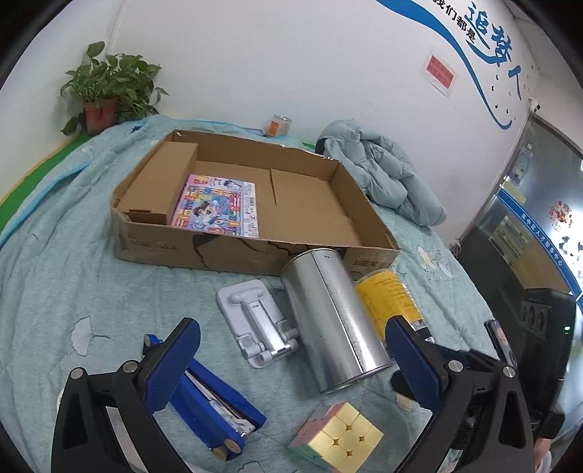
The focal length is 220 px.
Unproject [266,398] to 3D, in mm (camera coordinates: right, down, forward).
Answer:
(-27, 160, 207)

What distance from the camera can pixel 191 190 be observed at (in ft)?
1.181

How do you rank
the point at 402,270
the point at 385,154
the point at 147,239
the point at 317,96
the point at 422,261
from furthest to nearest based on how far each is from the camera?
the point at 317,96 > the point at 385,154 > the point at 422,261 > the point at 402,270 > the point at 147,239

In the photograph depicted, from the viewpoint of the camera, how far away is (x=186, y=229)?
24.7 cm

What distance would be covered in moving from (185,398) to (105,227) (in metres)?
0.309

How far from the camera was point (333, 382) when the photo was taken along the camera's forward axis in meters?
0.201

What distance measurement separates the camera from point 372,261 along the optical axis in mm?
356

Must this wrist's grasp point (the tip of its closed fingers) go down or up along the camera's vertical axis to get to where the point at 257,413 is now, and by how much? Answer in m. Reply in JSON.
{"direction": "down", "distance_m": 0.122}

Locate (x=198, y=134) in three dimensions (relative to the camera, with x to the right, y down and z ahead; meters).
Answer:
(-0.233, -0.294, 0.470)

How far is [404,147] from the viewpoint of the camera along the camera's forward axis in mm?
1180

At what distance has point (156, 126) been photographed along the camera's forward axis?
62.9cm

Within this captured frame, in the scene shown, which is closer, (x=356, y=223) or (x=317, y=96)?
(x=356, y=223)

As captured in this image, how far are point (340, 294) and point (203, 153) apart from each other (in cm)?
49.1

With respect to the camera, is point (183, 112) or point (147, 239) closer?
point (147, 239)

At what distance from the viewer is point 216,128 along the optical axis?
0.773 metres

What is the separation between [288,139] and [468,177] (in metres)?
1.729

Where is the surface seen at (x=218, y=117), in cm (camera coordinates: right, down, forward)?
(-33.7, -62.0, 85.9)

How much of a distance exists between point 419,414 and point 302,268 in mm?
282

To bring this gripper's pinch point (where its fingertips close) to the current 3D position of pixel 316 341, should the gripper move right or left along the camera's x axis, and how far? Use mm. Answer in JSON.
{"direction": "right", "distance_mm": 28}

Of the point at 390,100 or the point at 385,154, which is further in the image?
the point at 390,100

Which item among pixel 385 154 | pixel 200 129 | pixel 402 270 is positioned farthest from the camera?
pixel 200 129

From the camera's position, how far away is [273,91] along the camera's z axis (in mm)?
834

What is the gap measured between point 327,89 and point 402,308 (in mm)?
1060

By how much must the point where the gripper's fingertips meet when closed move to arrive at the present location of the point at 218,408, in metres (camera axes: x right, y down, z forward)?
(-0.066, 0.106, 0.028)

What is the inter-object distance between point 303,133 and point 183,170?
0.848 m

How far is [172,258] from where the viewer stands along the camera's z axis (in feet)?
0.896

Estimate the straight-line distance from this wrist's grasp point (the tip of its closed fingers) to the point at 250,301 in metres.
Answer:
0.157
